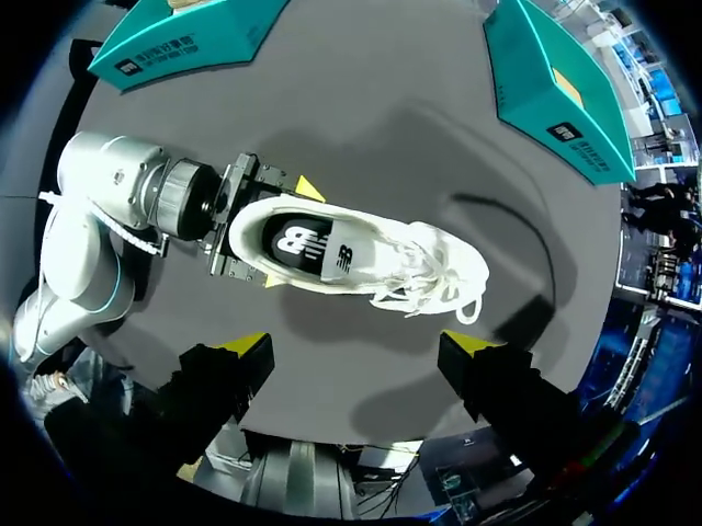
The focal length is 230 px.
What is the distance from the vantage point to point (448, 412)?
333 mm

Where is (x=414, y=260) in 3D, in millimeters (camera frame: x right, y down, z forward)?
(54, 7, 209)

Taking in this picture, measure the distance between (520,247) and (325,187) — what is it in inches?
12.48

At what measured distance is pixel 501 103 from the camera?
0.266 m

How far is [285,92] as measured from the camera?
0.839 ft

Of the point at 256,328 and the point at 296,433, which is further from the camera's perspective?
the point at 296,433

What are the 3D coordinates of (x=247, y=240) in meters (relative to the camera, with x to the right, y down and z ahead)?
(-0.086, -0.010, 0.171)

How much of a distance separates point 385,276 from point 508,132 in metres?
0.332

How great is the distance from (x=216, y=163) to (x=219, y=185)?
0.323 feet

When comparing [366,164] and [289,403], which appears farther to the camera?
[289,403]

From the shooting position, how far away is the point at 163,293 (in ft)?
0.871

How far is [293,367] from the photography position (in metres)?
0.296

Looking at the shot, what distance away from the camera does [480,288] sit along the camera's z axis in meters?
0.249

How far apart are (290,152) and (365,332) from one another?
25.5 centimetres

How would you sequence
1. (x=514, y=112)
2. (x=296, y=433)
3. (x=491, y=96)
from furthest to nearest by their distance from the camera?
(x=296, y=433) → (x=491, y=96) → (x=514, y=112)

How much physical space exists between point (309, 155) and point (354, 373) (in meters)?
0.305

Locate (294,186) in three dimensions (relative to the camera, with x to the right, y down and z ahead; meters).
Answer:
(-0.065, -0.070, 0.233)

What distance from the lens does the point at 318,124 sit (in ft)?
0.873

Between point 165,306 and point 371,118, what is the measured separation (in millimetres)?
414

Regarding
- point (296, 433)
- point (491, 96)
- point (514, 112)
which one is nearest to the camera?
point (514, 112)

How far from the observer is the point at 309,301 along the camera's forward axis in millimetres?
289

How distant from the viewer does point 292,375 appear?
297 millimetres
